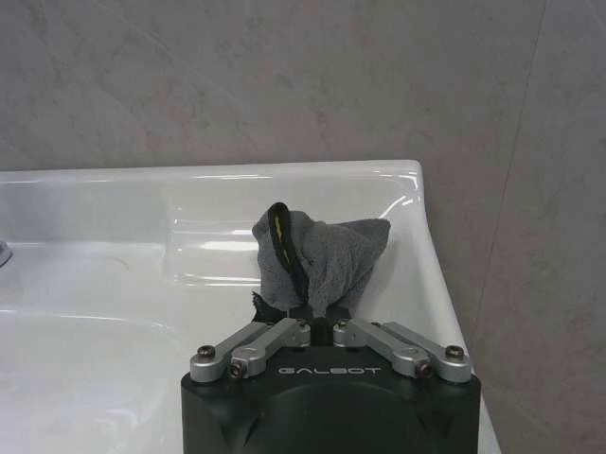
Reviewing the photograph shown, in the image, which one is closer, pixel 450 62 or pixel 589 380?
pixel 450 62

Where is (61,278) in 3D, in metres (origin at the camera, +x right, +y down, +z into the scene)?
(-0.206, 0.042, 0.319)

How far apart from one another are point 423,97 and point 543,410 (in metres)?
0.425

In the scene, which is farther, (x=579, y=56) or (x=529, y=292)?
(x=529, y=292)

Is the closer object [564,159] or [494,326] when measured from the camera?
[564,159]

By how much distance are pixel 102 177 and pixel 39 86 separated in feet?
0.297

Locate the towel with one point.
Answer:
[326, 253]

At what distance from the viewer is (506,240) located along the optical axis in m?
0.345

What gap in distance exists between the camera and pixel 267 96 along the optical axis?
298 mm

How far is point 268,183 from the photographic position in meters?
0.312

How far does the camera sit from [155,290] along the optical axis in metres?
0.296

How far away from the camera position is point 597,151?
29.3cm

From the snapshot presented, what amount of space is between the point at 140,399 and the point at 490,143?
1.055 feet

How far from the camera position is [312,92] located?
0.959 feet

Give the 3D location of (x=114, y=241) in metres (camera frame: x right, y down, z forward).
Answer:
(-0.174, 0.010, 0.349)

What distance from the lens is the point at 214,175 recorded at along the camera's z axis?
319mm

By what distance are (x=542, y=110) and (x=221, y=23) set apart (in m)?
0.254

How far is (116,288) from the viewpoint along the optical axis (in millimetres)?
303
